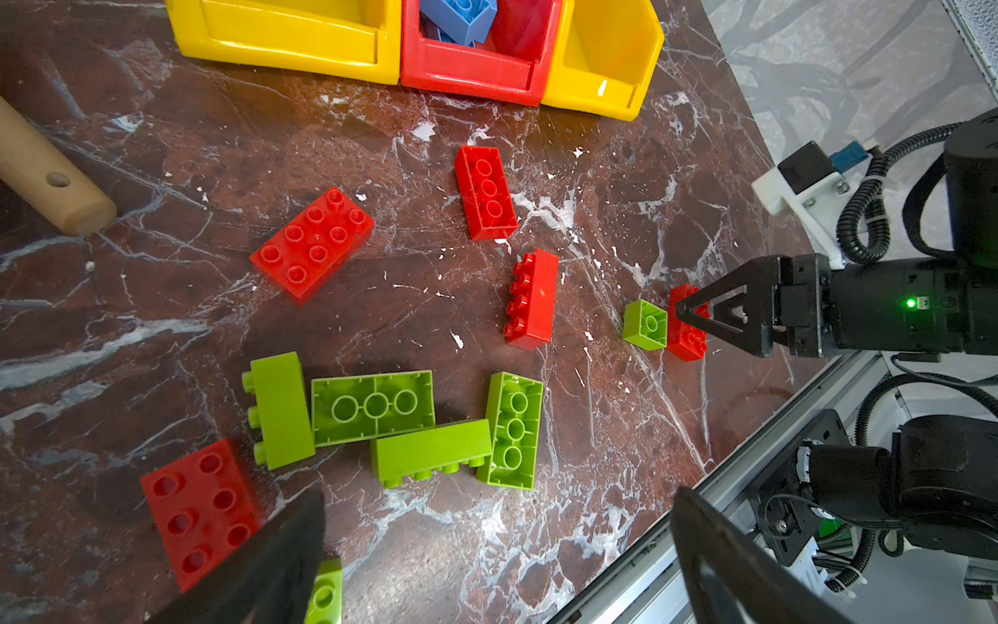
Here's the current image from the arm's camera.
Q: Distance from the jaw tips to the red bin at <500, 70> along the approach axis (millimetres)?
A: Around 262 millimetres to go.
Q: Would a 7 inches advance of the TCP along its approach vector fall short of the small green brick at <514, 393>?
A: No.
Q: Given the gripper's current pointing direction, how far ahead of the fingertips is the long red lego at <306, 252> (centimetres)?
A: Still 13.3 centimetres.
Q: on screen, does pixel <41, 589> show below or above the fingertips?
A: Pixel <41, 589> appears below the fingertips in the picture.
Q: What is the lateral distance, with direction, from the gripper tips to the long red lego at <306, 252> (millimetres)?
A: Something like 107 millimetres to the left.
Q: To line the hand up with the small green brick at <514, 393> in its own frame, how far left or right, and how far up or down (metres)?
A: Shift 0.014 metres to the right and 0.062 metres down.
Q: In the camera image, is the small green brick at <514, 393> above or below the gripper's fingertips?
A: In the camera image, the small green brick at <514, 393> is above the gripper's fingertips.
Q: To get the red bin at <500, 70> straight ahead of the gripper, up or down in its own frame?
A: In the end effector's frame, the vertical direction toward the red bin at <500, 70> is up.
